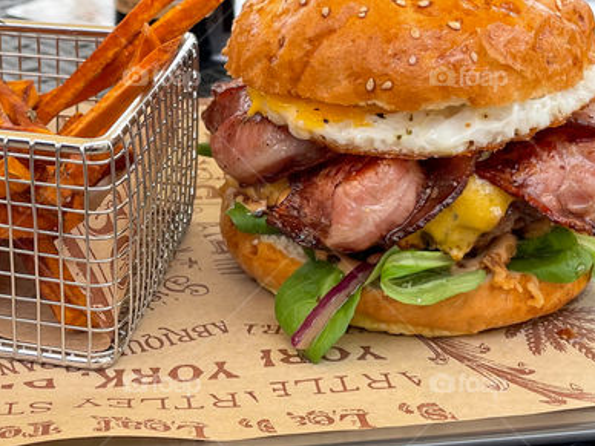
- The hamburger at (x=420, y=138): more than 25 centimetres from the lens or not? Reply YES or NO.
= YES
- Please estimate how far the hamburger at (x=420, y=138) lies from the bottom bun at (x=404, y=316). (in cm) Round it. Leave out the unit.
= 6
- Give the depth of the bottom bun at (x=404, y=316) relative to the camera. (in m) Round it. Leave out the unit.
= 0.52
